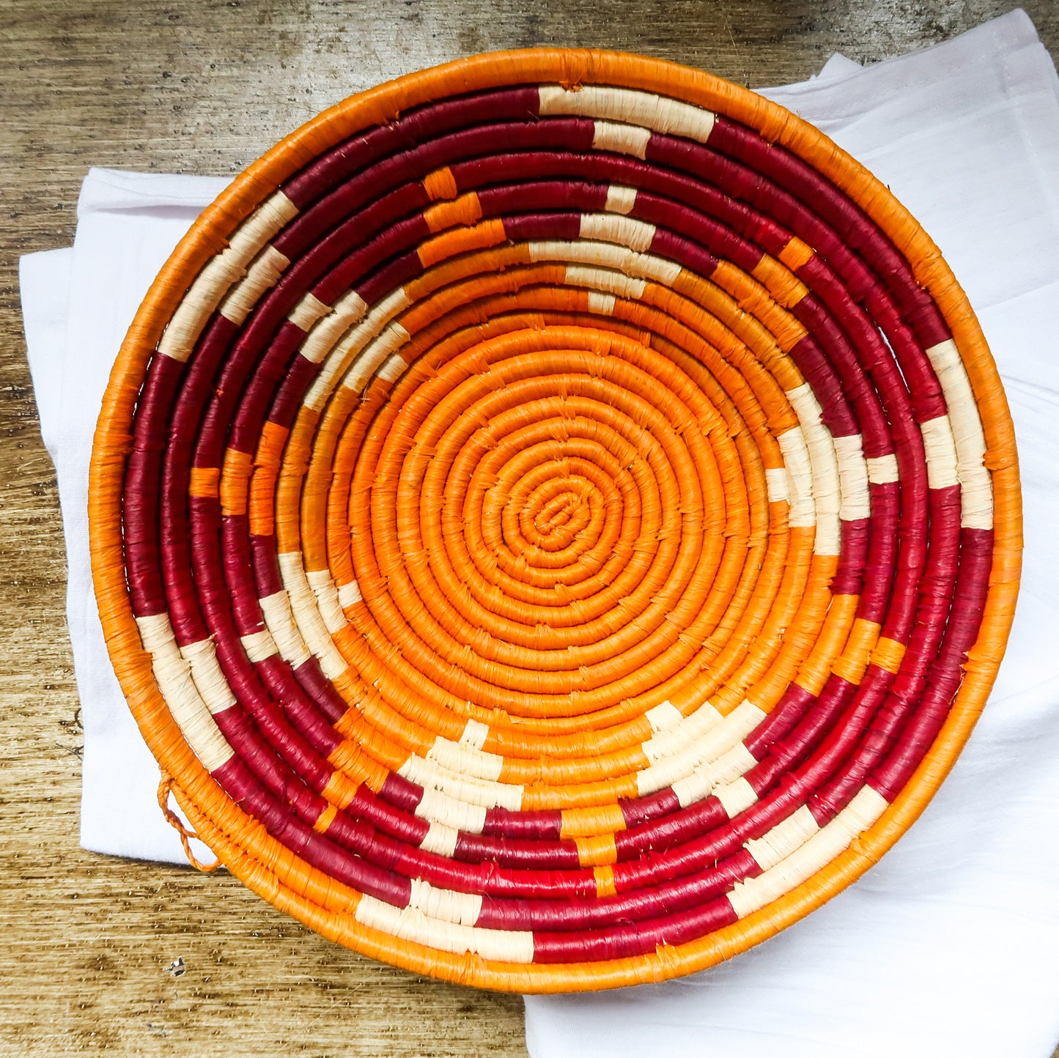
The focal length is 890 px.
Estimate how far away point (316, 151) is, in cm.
25.6
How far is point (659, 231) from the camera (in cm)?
29.6
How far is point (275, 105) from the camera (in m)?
0.33
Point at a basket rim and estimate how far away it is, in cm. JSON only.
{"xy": [133, 658], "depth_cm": 26.4}
